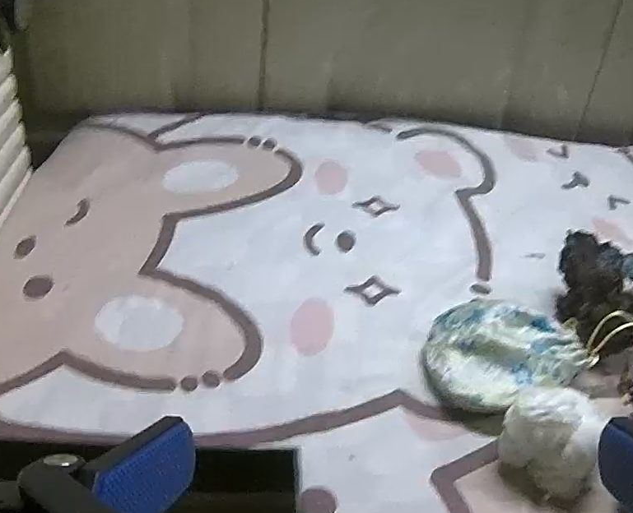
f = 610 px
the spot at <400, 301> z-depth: 42.7 cm
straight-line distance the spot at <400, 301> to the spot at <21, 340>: 26.8 cm
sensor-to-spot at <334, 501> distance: 31.3 cm
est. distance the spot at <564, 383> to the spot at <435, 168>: 26.4 cm
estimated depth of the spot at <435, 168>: 55.5 cm
